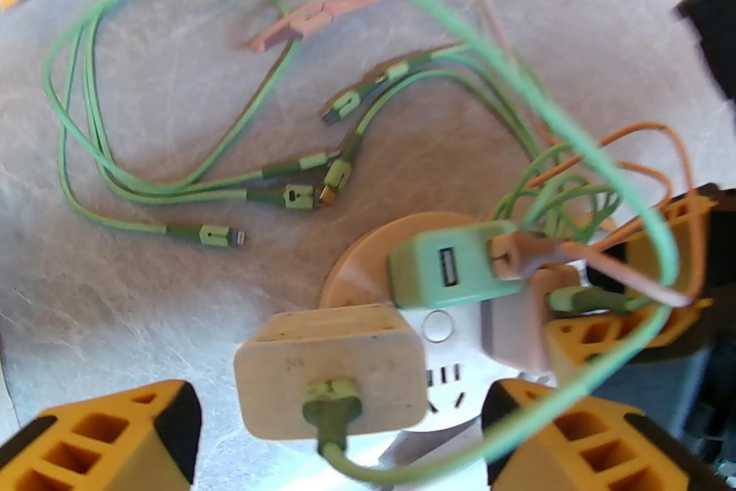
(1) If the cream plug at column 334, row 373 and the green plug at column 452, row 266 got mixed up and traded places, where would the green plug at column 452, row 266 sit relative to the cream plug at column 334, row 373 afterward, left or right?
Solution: left
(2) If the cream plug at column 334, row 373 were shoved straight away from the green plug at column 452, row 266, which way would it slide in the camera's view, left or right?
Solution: left
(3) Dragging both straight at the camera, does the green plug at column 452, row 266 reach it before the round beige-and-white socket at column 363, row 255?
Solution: yes
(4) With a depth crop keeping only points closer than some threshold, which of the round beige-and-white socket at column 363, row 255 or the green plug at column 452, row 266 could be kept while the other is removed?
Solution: the green plug
